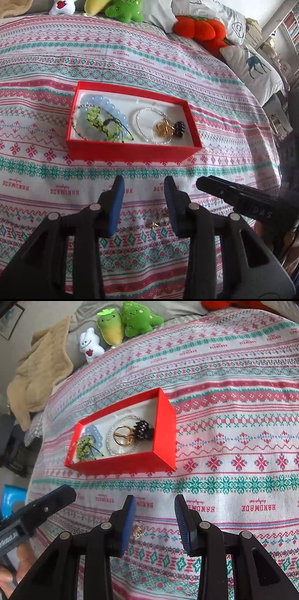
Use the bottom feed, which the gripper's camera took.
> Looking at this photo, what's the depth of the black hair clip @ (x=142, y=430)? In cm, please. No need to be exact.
approx. 16cm
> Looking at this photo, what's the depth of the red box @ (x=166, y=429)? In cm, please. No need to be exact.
approx. 16cm
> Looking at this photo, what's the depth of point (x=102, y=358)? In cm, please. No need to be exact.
approx. 40cm
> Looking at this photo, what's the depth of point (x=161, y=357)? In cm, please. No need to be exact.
approx. 28cm
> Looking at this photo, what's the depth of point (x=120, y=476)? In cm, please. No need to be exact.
approx. 21cm
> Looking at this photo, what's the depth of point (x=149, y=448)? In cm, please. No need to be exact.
approx. 16cm
